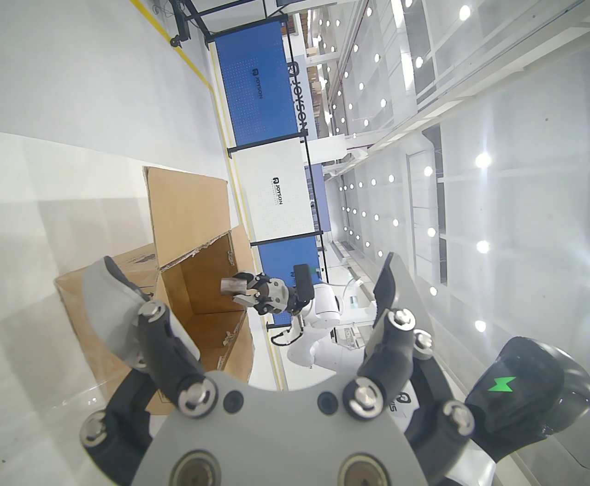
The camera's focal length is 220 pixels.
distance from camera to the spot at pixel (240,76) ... 2.285 m.
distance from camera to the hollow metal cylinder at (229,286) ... 0.444 m.
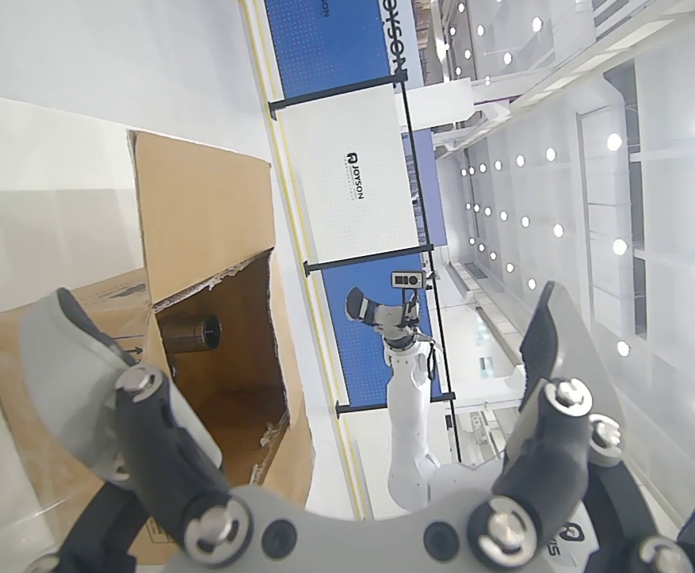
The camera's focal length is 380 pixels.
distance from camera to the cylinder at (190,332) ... 0.498 m.
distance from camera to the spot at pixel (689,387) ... 4.020 m.
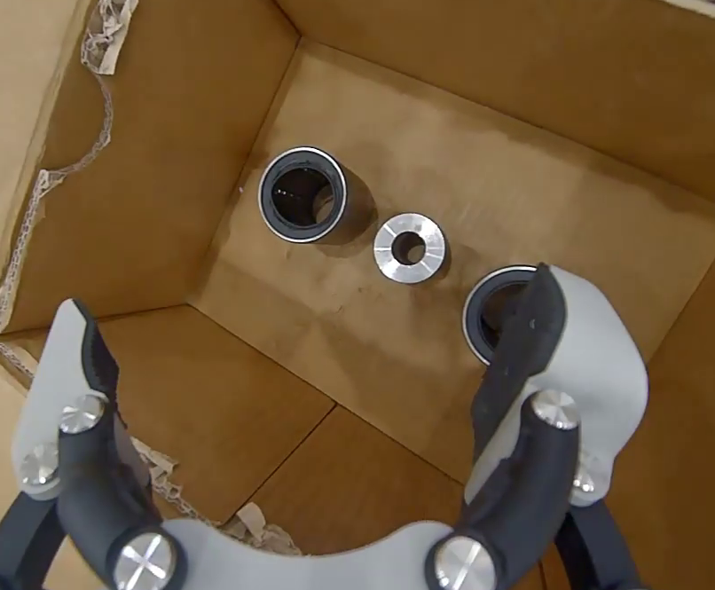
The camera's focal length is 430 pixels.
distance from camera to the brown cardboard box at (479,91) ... 0.240 m.
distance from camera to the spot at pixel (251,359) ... 0.295 m.
